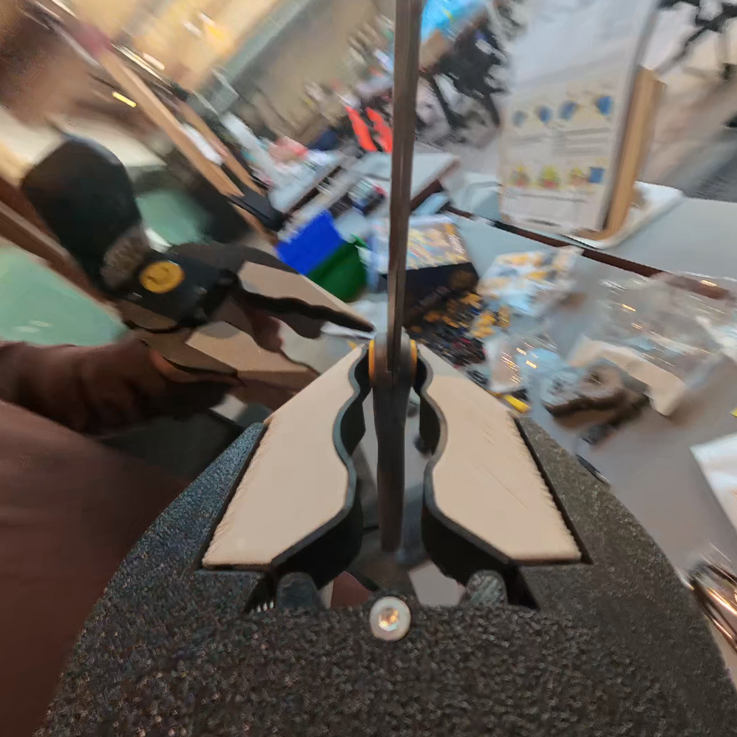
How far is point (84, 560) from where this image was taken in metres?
0.26

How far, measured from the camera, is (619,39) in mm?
521

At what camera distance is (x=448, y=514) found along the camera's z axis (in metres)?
0.07

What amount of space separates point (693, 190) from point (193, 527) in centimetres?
218.8

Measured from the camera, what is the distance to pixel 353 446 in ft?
0.35

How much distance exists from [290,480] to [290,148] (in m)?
5.69

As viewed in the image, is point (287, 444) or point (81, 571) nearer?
point (287, 444)

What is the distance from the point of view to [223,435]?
1.35m

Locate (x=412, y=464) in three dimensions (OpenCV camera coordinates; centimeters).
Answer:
(8.2, 17.3, 63.3)

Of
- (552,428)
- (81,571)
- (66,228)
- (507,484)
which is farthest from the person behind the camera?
(552,428)

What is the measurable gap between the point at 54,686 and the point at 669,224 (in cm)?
92.5

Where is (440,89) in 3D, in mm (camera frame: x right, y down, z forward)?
(816, -3032, 4092)

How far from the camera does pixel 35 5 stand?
12.664ft

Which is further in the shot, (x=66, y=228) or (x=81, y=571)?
(x=81, y=571)

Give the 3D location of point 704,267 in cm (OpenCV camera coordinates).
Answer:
(50.9, -15.1, 52.2)

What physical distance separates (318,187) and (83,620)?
3.88m

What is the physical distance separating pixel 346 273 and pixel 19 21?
575.3cm

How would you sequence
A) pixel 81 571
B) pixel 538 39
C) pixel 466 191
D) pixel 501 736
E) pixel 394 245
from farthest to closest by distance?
pixel 466 191, pixel 538 39, pixel 81 571, pixel 394 245, pixel 501 736

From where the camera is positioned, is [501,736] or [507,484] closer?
[501,736]

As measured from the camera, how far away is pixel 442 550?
0.230 feet

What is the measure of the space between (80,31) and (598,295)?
637.1 centimetres

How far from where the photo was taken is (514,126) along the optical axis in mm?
743

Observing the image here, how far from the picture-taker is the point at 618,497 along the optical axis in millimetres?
337
